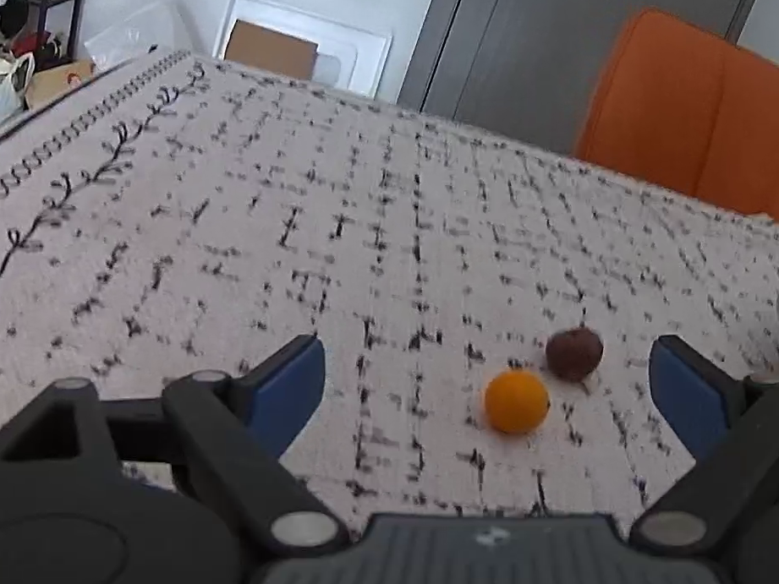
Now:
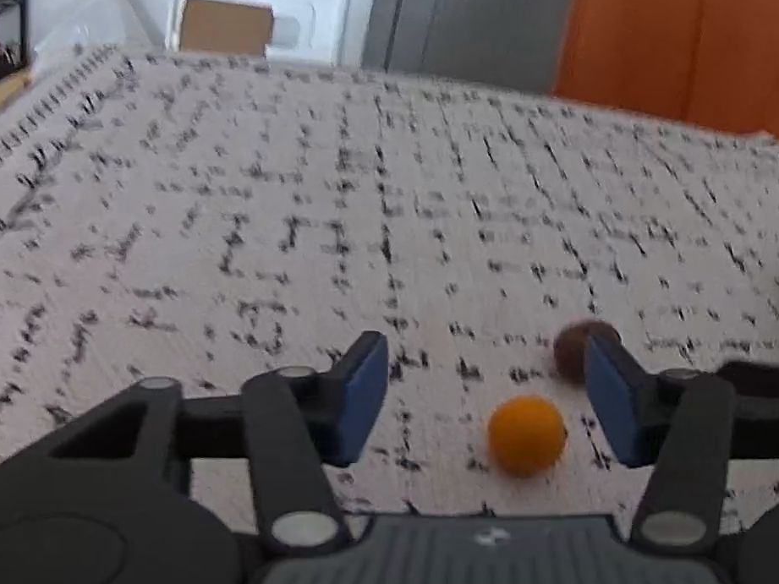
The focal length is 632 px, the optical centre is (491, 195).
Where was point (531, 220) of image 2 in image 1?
[540, 251]
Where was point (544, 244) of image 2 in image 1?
[549, 271]
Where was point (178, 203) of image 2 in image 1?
[243, 189]
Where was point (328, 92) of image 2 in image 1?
[376, 123]
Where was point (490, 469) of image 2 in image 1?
[483, 427]
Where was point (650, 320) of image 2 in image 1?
[631, 343]
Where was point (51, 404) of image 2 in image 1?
[128, 317]
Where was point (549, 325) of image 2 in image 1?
[545, 332]
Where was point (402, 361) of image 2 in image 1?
[421, 335]
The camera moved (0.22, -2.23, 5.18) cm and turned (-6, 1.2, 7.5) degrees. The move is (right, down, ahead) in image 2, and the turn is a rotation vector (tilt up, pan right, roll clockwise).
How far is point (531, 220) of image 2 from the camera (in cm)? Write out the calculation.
Match in image 1: (540, 251)
Lens distortion: small
Without the rotation = (540, 251) rotated by (6, -1.2, -7.5) degrees = (529, 179)
Disparity in y = 179 - 220 = -41 px
Pixels from centre = 179 - 195 = -16 px
Depth = (focal length × move down - pixels from centre × move ahead) / disparity = (632 × (-2.23) - (-16) × 5.18) / (-41) = (-1409.36 - (-82.88)) / (-41) = -1326.48 / (-41) = 32.4 cm
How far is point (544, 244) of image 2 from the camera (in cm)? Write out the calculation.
Match in image 1: (549, 271)
Lens distortion: small
Without the rotation = (549, 271) rotated by (6, -1.2, -7.5) degrees = (540, 197)
Disparity in y = 197 - 244 = -47 px
Pixels from centre = 197 - 195 = 2 px
Depth = (focal length × move down - pixels from centre × move ahead) / disparity = (632 × (-2.23) - 2 × 5.18) / (-47) = (-1409.36 - 10.36) / (-47) = -1419.72 / (-47) = 30.2 cm
